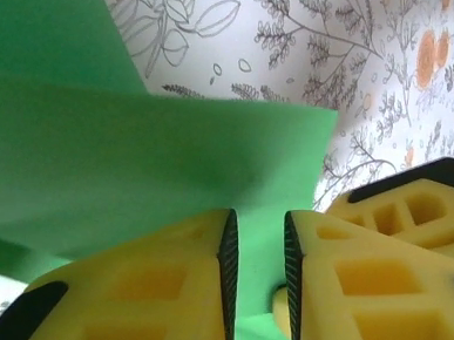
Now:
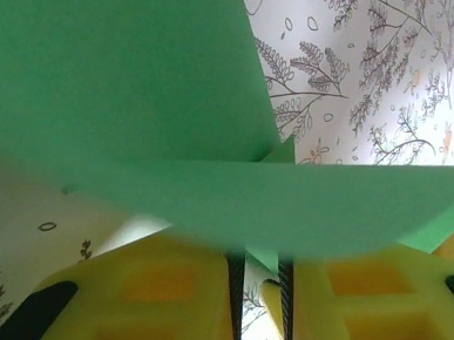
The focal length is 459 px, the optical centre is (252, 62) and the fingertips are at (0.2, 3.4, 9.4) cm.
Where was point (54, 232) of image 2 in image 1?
out of view
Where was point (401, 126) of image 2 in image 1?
[355, 149]
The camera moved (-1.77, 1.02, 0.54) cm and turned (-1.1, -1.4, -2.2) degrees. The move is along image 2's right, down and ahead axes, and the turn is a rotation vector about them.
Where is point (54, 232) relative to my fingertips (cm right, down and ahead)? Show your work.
In image 1: out of view, so can't triangulate
Estimated depth: about 8.4 cm
Right of the camera = (x - centre x) * depth / focal length = (54 - 252) * 8.4 / 459 = -3.6 cm
Down from the camera = (y - centre y) * depth / focal length = (232 - 62) * 8.4 / 459 = 3.1 cm
Offset = (right, down, depth) - fingertips = (-3.6, 3.1, 8.4) - (0.2, 3.4, 9.4) = (-3.8, -0.3, -1.0) cm
Between the fingers? maybe
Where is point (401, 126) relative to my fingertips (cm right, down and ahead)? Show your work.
In image 1: (355, 149)
Lens distortion: small
Corrected for the turn = (355, 149) rotated by (1.1, 1.4, 2.2) degrees = (363, 144)
Disparity in x = 363 - 401 = -38 px
Pixels from centre = 363 - 252 = 111 px
Depth = (focal length * move right - pixels from centre * move ahead) / disparity = (459 * (-1.77) - 111 * 0.54) / (-38) = (-812.43 - 59.94) / (-38) = -872.37 / (-38) = 23.0 cm
Right of the camera = (x - centre x) * depth / focal length = (401 - 252) * 23.0 / 459 = 7.5 cm
Down from the camera = (y - centre y) * depth / focal length = (126 - 62) * 23.0 / 459 = 3.2 cm
Offset = (right, down, depth) - fingertips = (7.5, 3.2, 23.0) - (0.2, 3.4, 9.4) = (7.3, -0.2, 13.6) cm
Between the fingers? no
